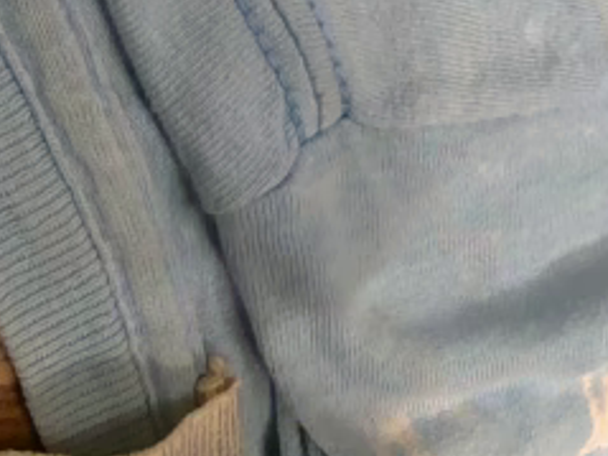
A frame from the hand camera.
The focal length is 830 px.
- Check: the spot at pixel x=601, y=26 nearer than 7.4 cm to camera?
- Nope.
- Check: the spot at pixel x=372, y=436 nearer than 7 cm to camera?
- Nope.
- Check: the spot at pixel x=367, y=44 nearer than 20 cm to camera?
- Yep.
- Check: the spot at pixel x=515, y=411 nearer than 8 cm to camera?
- Nope.
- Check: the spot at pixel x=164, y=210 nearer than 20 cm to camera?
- Yep.
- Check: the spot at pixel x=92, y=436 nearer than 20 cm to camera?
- Yep.
